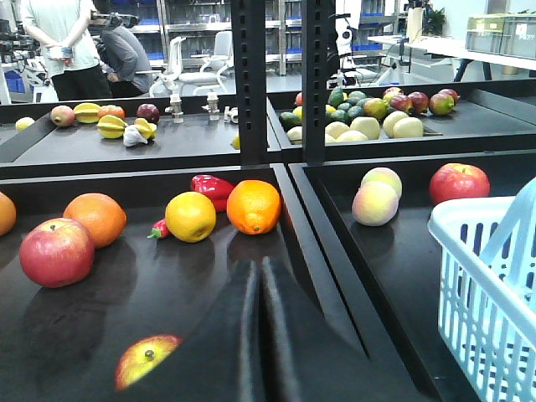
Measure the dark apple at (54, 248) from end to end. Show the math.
True size ≈ 9.5 cm
Edges: (46, 221), (67, 285)
Size in pixels = √((67 - 46)² + (285 - 221)²) = 67 px
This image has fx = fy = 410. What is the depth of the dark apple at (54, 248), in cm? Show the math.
Depth = focal length · true size / size in pixels = 410 · 9.5 / 67 = 58.1 cm
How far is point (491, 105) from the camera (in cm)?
150.0
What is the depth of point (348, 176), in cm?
84.1
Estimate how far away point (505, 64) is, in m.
2.237
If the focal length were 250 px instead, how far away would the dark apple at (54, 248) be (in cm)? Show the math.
Depth = focal length · true size / size in pixels = 250 · 9.5 / 67 = 35.4 cm
